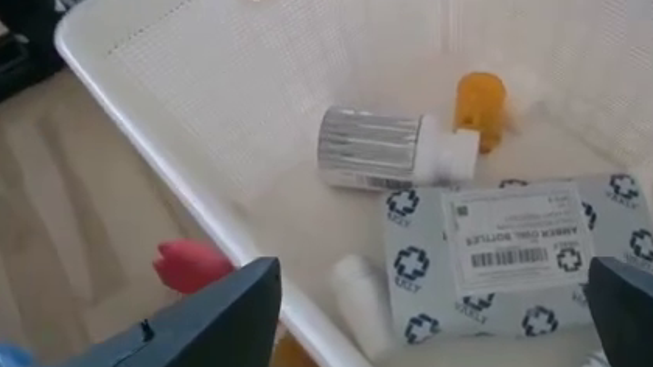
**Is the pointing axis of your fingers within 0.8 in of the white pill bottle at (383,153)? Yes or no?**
no

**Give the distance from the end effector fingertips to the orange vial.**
11.9 in

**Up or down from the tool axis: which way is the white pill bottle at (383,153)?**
down

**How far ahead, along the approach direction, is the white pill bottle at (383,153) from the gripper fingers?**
10.1 in

